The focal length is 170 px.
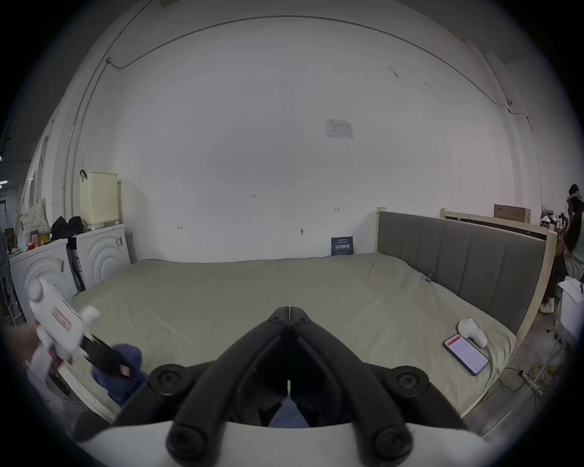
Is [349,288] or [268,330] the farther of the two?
[349,288]

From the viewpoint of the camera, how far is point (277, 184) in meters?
1.183

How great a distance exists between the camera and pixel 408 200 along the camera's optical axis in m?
1.241

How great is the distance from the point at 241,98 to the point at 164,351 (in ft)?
5.220

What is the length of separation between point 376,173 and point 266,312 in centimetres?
123.2

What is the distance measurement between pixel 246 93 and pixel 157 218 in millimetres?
1259

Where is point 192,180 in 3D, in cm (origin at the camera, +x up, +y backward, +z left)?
(40.8, -114.6, 76.0)

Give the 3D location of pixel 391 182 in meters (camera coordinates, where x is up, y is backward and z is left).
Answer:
(0.419, -1.212, -0.804)

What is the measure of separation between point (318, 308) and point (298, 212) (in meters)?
0.766

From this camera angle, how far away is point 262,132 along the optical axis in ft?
3.661

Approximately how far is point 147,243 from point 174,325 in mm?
1185

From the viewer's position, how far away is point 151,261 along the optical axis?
3.673 feet

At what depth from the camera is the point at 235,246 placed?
4.051ft

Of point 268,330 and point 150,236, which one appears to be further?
point 150,236

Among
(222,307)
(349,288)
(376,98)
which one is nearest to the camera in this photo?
(222,307)

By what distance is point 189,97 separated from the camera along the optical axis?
101.6 centimetres

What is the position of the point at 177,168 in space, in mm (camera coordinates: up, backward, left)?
(520, -1121, 919)

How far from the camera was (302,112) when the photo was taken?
109.9 centimetres

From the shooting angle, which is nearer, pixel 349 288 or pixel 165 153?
pixel 349 288

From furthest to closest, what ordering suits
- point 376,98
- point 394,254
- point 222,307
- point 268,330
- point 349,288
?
point 376,98 > point 394,254 > point 349,288 > point 222,307 > point 268,330

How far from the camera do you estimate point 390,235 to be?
3.357 feet

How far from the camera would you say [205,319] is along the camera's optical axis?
1.669 feet

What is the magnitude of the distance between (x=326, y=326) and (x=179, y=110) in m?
1.819
